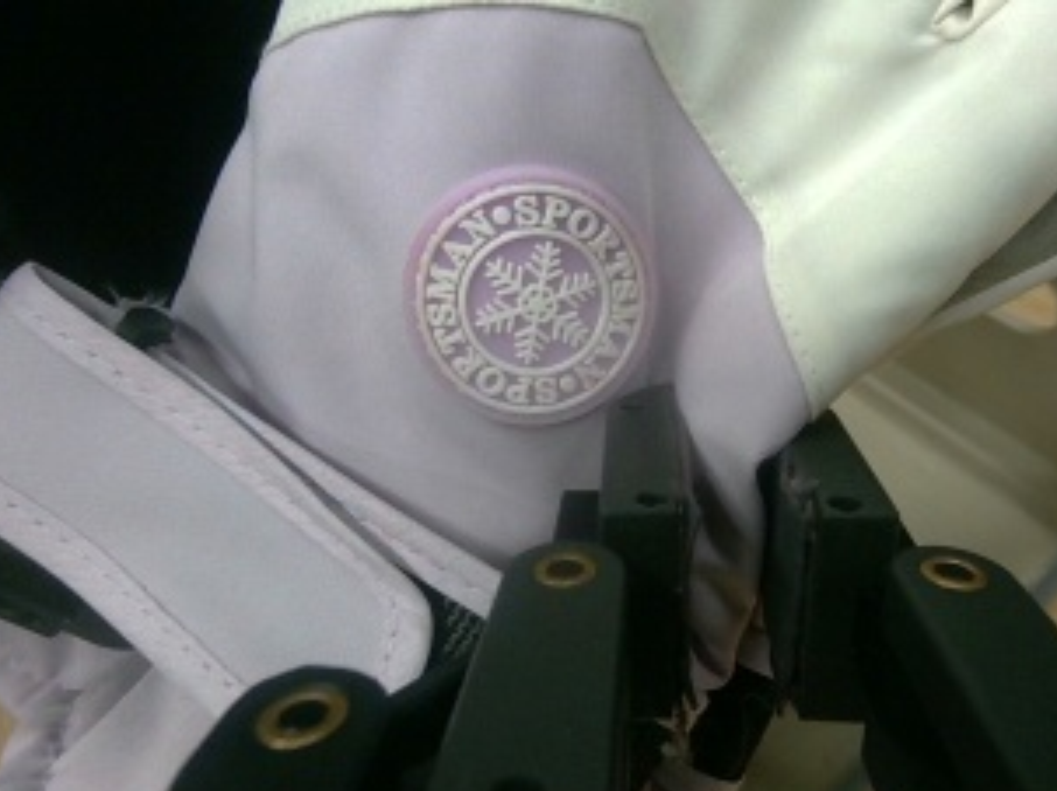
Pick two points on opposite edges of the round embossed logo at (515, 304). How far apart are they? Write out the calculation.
Physical size ≈ 2.6 cm
Edges: (429, 348), (635, 244)
Apparent size = √((635 − 429)² + (348 − 244)²) = 231 px
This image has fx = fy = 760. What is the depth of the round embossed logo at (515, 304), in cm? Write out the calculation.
Distance = focal length × physical size ÷ apparent size = 760 × 2.6 ÷ 231 = 8.6 cm
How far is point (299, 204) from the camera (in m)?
0.09
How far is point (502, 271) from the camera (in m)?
0.09
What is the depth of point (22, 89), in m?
0.13
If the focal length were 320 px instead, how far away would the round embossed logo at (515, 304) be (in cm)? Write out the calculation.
Distance = focal length × physical size ÷ apparent size = 320 × 2.6 ÷ 231 = 3.6 cm
